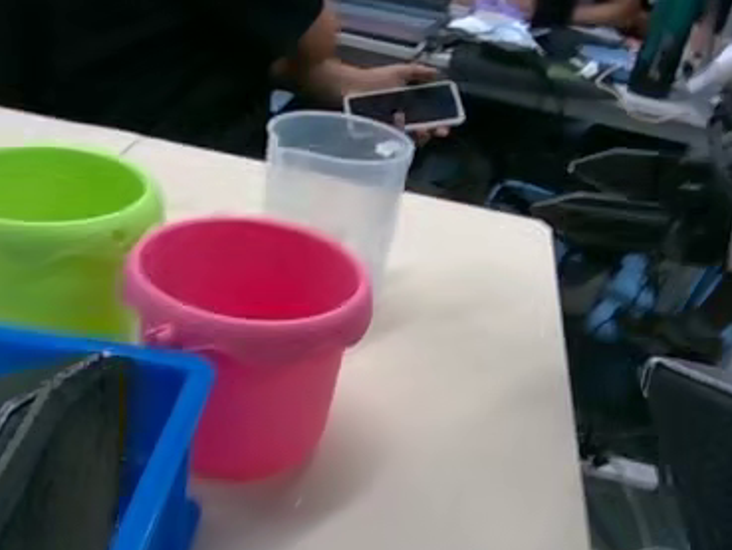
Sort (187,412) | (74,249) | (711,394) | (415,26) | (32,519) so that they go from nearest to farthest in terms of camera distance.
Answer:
(32,519)
(711,394)
(187,412)
(74,249)
(415,26)

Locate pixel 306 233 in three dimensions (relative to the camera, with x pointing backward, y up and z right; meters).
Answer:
(-0.391, 0.020, -0.031)

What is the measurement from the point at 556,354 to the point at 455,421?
9.4 cm

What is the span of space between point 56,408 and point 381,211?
1.331 ft

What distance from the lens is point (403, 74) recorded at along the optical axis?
1128 mm

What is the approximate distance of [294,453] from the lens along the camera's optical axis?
360 millimetres

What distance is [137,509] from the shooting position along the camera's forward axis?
22.3 cm

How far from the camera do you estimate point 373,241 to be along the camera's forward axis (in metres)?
0.48

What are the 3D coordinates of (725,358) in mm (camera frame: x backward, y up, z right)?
(-1337, -144, 617)

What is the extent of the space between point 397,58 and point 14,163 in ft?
2.92

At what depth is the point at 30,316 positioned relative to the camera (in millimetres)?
370

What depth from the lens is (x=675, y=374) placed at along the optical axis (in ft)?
0.32

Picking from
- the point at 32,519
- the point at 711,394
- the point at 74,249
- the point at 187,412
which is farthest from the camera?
the point at 74,249

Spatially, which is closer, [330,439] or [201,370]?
[201,370]

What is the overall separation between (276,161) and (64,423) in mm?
409

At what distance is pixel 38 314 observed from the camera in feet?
1.21

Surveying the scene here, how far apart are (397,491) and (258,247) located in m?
0.14

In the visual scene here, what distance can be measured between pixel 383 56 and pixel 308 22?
0.750ft

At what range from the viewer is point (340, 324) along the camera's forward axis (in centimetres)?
32.3

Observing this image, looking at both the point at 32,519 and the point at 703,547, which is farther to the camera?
the point at 703,547

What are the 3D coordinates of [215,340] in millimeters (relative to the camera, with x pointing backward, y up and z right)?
(-304, -26, -60)

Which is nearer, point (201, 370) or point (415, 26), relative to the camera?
point (201, 370)

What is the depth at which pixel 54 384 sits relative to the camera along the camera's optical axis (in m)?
0.08
